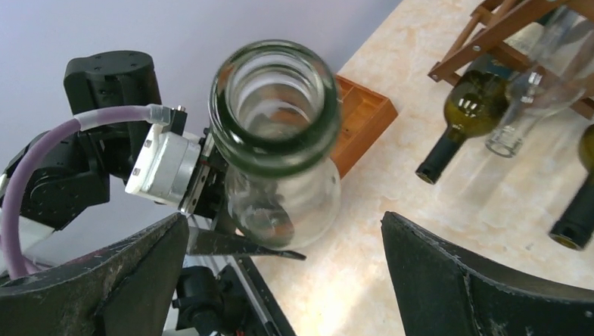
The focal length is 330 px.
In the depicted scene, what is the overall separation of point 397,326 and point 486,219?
0.598 ft

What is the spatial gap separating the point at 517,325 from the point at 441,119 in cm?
52.6

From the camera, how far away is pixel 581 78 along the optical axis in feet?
1.017

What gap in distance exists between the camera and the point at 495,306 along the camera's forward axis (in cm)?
6.8

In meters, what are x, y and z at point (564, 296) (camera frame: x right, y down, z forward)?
(0.050, 0.024, 0.061)

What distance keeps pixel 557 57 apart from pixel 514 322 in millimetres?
352

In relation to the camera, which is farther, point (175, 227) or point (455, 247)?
point (175, 227)

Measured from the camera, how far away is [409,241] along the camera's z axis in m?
0.116

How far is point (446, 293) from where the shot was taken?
8.9cm

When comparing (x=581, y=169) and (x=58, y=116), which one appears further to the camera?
(x=58, y=116)

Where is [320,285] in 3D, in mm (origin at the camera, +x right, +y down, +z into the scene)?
(37, 187, 516)

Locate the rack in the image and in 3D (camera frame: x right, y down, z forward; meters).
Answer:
(517, 21), at (0.209, -0.138, 0.310)

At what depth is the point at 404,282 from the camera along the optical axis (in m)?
0.121

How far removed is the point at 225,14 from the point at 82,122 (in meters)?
0.492

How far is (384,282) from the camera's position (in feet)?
1.511

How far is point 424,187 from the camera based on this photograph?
19.56 inches

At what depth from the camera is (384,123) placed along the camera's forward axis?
1.908ft

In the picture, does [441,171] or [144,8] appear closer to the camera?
[441,171]
